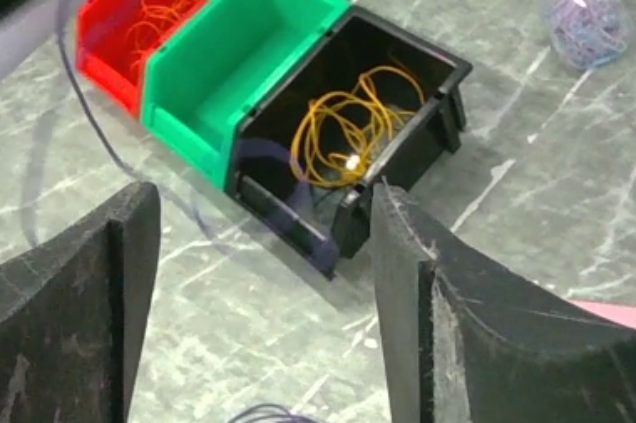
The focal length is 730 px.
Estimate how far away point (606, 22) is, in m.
0.556
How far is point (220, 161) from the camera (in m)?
0.583
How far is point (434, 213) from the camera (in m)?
0.555
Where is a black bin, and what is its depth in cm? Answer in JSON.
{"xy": [370, 37], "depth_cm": 58.8}
